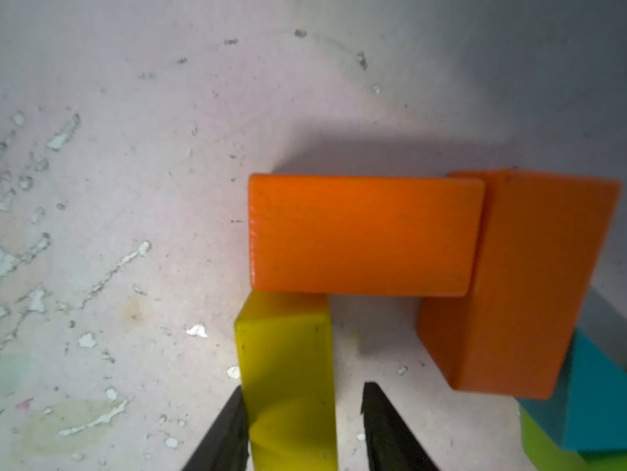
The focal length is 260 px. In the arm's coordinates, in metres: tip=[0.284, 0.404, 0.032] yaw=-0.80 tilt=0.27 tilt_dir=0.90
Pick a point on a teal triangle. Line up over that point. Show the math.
Teal triangle: at (606, 399)
Going straight down, the gripper lands at: (300, 391)
Offset right in the image ≈ 0.090 m
Offset up in the image ≈ 0.011 m (measured parallel to the ground, though from here the point appears below the landing spot)
Image right, in the arm's axes = (cos(yaw), sin(yaw)) = (cos(-0.80), sin(-0.80)) = (0.697, -0.717)
Image up, in the arm's axes = (-sin(yaw), cos(yaw)) = (0.717, 0.697)
Move = offset right × image right + offset up × image up = 0.090 × (0.697, -0.717) + 0.011 × (0.717, 0.697) = (0.071, -0.057) m
Target = tip + move = (0.284, 0.404) + (0.071, -0.057) = (0.355, 0.347) m
Distance to move = √(0.071² + (-0.057)²) = 0.091 m
Lined up to begin with (within 0.02 m)? 0.091 ≥ 0.02, so no
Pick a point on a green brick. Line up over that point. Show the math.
Green brick: at (545, 448)
Going straight down, the gripper lands at: (300, 391)
Offset right in the image ≈ 0.094 m
Offset up in the image ≈ -0.024 m
Image right, in the arm's axes = (cos(yaw), sin(yaw)) = (cos(-0.80), sin(-0.80)) = (0.697, -0.717)
Image up, in the arm's axes = (-sin(yaw), cos(yaw)) = (0.717, 0.697)
Move = offset right × image right + offset up × image up = 0.094 × (0.697, -0.717) + (-0.024) × (0.717, 0.697) = (0.048, -0.084) m
Target = tip + move = (0.284, 0.404) + (0.048, -0.084) = (0.332, 0.320) m
Distance to move = √(0.048² + (-0.084)²) = 0.097 m
Lined up to begin with (within 0.02 m)? 0.097 ≥ 0.02, so no
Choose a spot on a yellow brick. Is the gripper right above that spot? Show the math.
Yellow brick: at (288, 367)
Going straight down, the gripper lands at: (300, 391)
Offset right in the image ≈ -0.003 m
Offset up in the image ≈ 0.020 m
Image right, in the arm's axes = (cos(yaw), sin(yaw)) = (cos(-0.80), sin(-0.80)) = (0.697, -0.717)
Image up, in the arm's axes = (-sin(yaw), cos(yaw)) = (0.717, 0.697)
Move = offset right × image right + offset up × image up = -0.003 × (0.697, -0.717) + 0.020 × (0.717, 0.697) = (0.012, 0.016) m
Target = tip + move = (0.284, 0.404) + (0.012, 0.016) = (0.296, 0.420) m
Distance to move = √(0.012² + 0.016²) = 0.02000 m
Lined up (within 0.02 m)? 0.02000 ≥ 0.02, so no
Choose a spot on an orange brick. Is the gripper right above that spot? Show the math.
Orange brick: at (361, 236)
Going straight down, the gripper lands at: (300, 391)
Offset right in the image ≈ 0.016 m
Offset up in the image ≈ 0.055 m
Image right, in the arm's axes = (cos(yaw), sin(yaw)) = (cos(-0.80), sin(-0.80)) = (0.697, -0.717)
Image up, in the arm's axes = (-sin(yaw), cos(yaw)) = (0.717, 0.697)
Move = offset right × image right + offset up × image up = 0.016 × (0.697, -0.717) + 0.055 × (0.717, 0.697) = (0.051, 0.027) m
Target = tip + move = (0.284, 0.404) + (0.051, 0.027) = (0.335, 0.431) m
Distance to move = √(0.051² + 0.027²) = 0.058 m
Lined up (within 0.02 m)? 0.058 ≥ 0.02, so no
